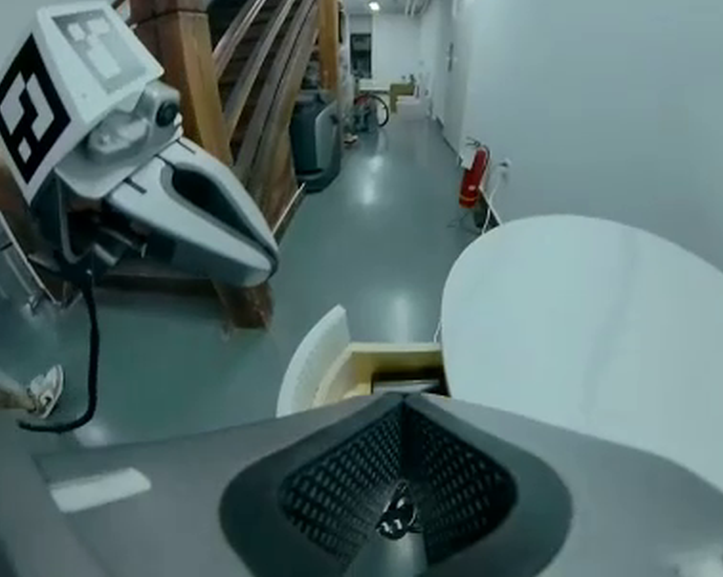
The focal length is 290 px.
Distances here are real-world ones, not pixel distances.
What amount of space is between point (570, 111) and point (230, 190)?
1.159 meters

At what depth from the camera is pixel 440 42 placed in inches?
113.18

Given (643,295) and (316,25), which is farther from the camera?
(316,25)

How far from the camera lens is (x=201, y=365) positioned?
3.859 feet

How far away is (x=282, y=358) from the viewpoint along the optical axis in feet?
3.872

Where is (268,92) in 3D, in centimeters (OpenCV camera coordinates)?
(-48.7, -93.7, 122.6)

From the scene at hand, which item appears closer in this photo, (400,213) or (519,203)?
(519,203)

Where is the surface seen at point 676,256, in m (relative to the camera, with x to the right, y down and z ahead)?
(0.516, -0.037, 0.310)

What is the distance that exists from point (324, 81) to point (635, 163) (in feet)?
8.642

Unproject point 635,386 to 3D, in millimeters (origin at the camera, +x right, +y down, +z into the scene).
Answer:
(259, 106, 201)

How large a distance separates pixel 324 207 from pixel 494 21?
181.3cm

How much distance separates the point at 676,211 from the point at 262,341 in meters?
1.448

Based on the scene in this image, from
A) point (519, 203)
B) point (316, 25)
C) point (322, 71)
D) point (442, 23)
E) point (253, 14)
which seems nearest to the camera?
point (253, 14)

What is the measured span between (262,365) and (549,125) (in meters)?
1.539

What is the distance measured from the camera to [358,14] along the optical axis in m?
3.028

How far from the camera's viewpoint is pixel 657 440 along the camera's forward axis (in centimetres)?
16.2

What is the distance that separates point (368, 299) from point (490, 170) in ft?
3.875

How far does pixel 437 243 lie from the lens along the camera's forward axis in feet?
5.349

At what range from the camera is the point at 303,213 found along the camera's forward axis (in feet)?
6.656

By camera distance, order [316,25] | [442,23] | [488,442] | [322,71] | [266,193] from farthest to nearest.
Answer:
[442,23], [322,71], [316,25], [266,193], [488,442]

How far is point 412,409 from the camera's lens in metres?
0.102

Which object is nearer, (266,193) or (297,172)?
(266,193)

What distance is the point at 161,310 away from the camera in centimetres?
142.4
